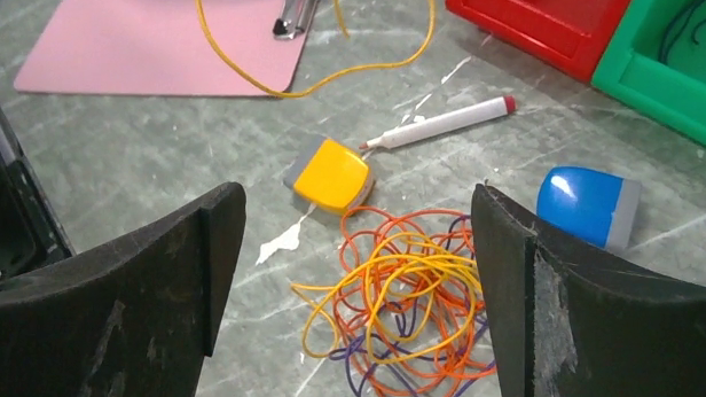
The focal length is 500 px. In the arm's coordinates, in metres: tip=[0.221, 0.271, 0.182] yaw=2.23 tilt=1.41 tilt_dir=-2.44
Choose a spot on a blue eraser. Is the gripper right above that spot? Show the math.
Blue eraser: pixel (587, 200)
Going straight down, the gripper lands at: (436, 310)
Gap right in the image: about 0.092 m
Gap up in the image: about 0.052 m
Image right, in the arm's axes = (cos(yaw), sin(yaw)) = (cos(2.23), sin(2.23)) = (-0.612, 0.790)
Image up, in the arm's axes = (-sin(yaw), cos(yaw)) = (-0.790, -0.612)
Move = gap right * image right + gap up * image up = 0.092 * (-0.612, 0.790) + 0.052 * (-0.790, -0.612) = (-0.097, 0.041) m
Target = tip + move = (0.221, 0.271) + (-0.097, 0.041) = (0.124, 0.312) m
Length of the move = sqrt((-0.097)^2 + 0.041^2) = 0.105 m
Lined up (within 0.02 m)? 0.105 >= 0.02, so no
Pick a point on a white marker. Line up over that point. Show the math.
White marker: pixel (493, 108)
Going straight down, the gripper lands at: (436, 310)
Gap right in the image: about 0.048 m
Gap up in the image: about 0.129 m
Image right, in the arm's axes = (cos(yaw), sin(yaw)) = (cos(2.23), sin(2.23)) = (-0.612, 0.790)
Image up, in the arm's axes = (-sin(yaw), cos(yaw)) = (-0.790, -0.612)
Move = gap right * image right + gap up * image up = 0.048 * (-0.612, 0.790) + 0.129 * (-0.790, -0.612) = (-0.131, -0.041) m
Target = tip + move = (0.221, 0.271) + (-0.131, -0.041) = (0.090, 0.230) m
Length of the move = sqrt((-0.131)^2 + (-0.041)^2) = 0.137 m
Lined up before the move (within 0.02 m)? 0.137 >= 0.02, so no
